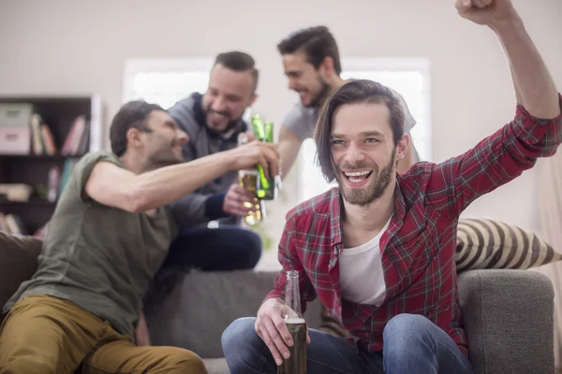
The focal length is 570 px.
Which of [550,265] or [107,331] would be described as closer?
[107,331]

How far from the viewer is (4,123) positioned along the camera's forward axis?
4160 millimetres

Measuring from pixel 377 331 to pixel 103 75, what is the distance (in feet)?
12.0

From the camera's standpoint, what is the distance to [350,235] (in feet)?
5.03

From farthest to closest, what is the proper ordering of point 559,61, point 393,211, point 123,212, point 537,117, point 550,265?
1. point 559,61
2. point 550,265
3. point 123,212
4. point 393,211
5. point 537,117

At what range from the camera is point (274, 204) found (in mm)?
4277

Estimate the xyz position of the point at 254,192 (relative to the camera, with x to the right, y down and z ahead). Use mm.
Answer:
(-97, 19, 2074)

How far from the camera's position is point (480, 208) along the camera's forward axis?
410cm

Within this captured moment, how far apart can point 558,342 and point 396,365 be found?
1620mm

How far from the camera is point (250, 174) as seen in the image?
205 cm

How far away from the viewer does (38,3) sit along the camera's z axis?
459 centimetres

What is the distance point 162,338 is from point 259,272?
1.33ft

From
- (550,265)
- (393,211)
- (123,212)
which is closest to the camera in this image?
(393,211)

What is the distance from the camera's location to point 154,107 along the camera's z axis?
2.22m

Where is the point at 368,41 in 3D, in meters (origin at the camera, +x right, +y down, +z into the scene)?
(0.68, -1.13, 4.39)

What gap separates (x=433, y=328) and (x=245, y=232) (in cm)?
103

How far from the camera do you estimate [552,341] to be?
1.47 metres

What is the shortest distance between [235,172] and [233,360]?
1.31 meters

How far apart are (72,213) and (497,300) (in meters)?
1.30

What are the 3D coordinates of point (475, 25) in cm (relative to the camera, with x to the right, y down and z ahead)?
(150, -124, 437)

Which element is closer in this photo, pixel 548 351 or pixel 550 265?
pixel 548 351

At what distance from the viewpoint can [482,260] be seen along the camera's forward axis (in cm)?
166
